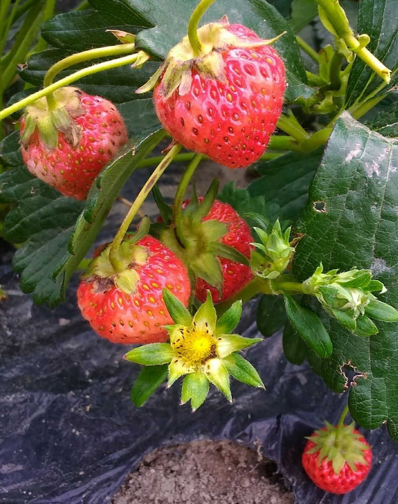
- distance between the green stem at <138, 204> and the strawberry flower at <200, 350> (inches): 1.6
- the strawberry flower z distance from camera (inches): 7.5
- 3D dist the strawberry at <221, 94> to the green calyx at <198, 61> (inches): 0.4
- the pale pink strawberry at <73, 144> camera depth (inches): 7.9
